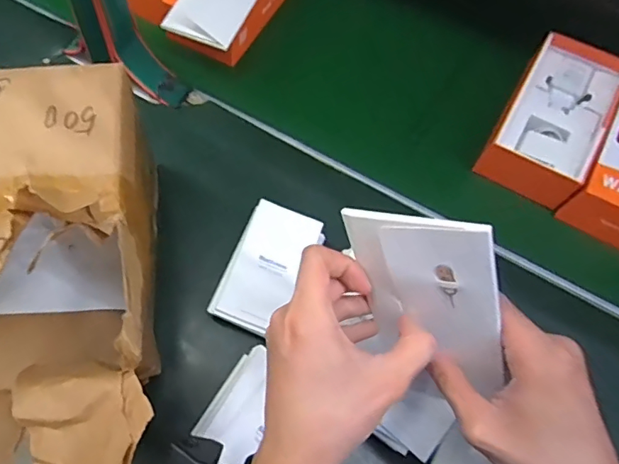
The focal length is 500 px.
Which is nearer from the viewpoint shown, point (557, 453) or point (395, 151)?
point (557, 453)

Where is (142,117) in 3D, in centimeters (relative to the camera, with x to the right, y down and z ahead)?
(-19.6, -13.4, 57.0)

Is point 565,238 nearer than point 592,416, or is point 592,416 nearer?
point 592,416

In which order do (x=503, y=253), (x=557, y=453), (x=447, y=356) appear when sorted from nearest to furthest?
(x=557, y=453)
(x=447, y=356)
(x=503, y=253)

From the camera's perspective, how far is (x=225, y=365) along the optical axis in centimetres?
49.8

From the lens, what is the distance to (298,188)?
565mm

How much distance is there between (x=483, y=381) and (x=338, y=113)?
0.367 m

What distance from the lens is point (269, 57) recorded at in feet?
1.981

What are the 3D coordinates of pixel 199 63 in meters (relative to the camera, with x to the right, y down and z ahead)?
(-0.139, -0.209, 0.618)

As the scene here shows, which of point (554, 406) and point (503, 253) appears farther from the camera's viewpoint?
point (503, 253)

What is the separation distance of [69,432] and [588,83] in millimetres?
645

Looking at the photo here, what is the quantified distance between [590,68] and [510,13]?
163 mm

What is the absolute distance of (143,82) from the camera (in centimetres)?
56.9

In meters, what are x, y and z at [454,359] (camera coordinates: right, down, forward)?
(0.092, 0.083, 0.339)

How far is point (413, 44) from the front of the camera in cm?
57.3

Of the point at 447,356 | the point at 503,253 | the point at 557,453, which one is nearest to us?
the point at 557,453

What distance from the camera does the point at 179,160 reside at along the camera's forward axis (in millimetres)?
569

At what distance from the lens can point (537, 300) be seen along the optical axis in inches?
20.70

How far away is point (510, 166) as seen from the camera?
22.31 inches

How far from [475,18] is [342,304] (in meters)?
0.572

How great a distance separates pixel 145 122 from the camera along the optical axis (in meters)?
0.570

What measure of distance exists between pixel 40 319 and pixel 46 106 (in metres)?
0.211

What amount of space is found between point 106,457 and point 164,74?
438 millimetres
